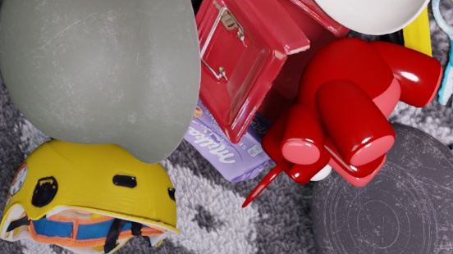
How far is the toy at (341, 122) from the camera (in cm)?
72.7
